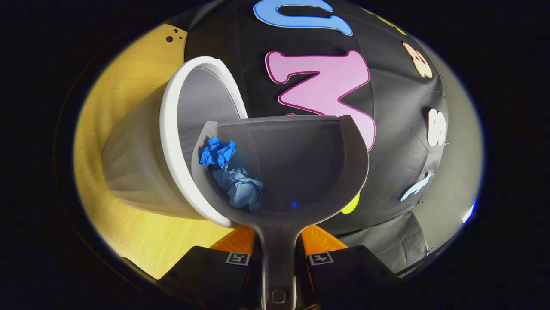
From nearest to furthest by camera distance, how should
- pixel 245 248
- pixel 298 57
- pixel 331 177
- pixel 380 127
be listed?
pixel 245 248 → pixel 331 177 → pixel 298 57 → pixel 380 127

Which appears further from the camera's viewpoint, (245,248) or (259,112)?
(259,112)

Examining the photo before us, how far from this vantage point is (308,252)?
2.83 inches

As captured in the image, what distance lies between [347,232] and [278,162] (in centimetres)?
86.5

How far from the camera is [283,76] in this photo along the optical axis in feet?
0.913

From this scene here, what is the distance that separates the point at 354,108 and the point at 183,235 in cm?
60.2

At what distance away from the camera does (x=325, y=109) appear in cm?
30.7

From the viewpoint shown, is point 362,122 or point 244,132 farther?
point 362,122

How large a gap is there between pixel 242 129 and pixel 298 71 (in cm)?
23.8

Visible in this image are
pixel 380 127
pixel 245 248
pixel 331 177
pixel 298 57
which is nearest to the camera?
pixel 245 248

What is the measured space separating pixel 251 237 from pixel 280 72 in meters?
0.358

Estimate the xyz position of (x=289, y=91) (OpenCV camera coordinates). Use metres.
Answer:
(0.033, -0.182, 0.293)

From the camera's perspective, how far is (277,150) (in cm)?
16.8

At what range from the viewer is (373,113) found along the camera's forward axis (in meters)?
0.327

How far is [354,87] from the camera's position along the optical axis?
276 mm

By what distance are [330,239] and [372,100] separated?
42.6 cm

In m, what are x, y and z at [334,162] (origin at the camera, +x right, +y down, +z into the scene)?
(0.071, 0.006, 0.157)

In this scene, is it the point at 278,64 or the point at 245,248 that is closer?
the point at 245,248

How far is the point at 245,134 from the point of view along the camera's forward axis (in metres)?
0.174

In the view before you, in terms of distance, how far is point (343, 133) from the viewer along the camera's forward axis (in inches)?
6.43

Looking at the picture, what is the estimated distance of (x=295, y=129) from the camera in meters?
0.170

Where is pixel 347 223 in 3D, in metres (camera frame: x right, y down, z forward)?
(0.397, 0.408, 0.613)

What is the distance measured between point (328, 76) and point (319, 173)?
0.286 meters
